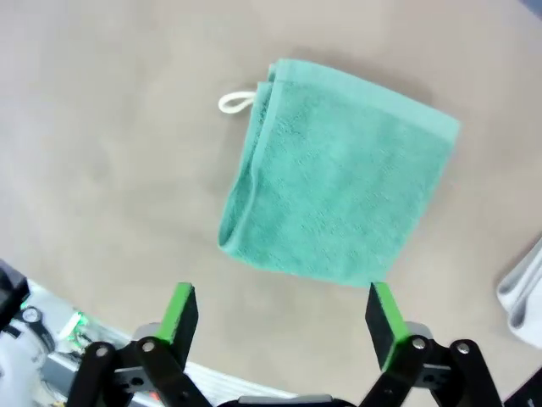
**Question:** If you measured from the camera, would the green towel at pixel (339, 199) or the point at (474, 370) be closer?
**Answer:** the point at (474, 370)

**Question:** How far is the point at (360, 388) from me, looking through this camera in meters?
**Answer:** 0.399 meters

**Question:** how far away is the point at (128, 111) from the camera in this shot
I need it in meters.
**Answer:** 0.271 meters

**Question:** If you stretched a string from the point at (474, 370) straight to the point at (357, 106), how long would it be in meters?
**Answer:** 0.192 meters

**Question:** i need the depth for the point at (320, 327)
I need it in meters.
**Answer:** 0.352 meters

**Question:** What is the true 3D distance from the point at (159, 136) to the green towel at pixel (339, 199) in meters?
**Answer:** 0.177 meters

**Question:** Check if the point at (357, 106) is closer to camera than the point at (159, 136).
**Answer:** yes

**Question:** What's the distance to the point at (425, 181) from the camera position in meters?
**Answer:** 0.229 meters

